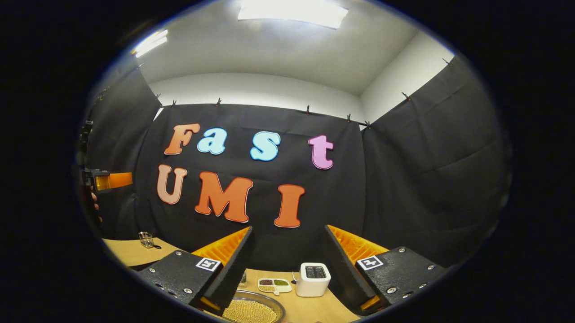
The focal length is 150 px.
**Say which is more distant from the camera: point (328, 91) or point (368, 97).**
Point (328, 91).

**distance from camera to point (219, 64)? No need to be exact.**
1.6 m.

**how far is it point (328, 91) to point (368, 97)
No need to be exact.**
0.7 m.

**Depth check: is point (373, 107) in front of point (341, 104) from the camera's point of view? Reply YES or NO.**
YES.

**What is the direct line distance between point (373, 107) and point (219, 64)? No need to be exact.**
2.5 m.

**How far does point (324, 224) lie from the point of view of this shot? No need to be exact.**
0.8 m.

